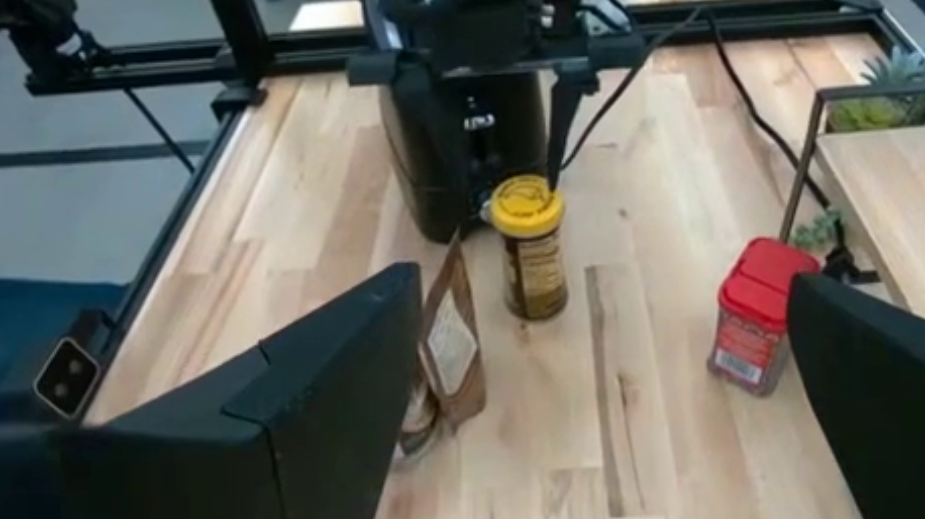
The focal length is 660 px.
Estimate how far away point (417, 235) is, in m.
0.568
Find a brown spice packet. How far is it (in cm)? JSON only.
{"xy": [449, 324], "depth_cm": 38.6}
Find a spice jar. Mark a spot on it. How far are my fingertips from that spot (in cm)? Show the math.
Where the fingertips would meet: at (611, 295), depth ≈ 10.9 cm
Spice jar: at (526, 200), depth ≈ 43.4 cm
Forward = object depth - fingertip depth = 43.4 - 10.9 = 32.5 cm
Right of the fingertips ≈ -2.5 cm
Down from the fingertips ≈ -0.7 cm
Straight-line distance = √(forward² + right² + down²) = √(32.5² + (-2.5)² + (-0.7)²) = 32.6 cm
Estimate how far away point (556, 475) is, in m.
0.405
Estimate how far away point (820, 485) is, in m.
0.389
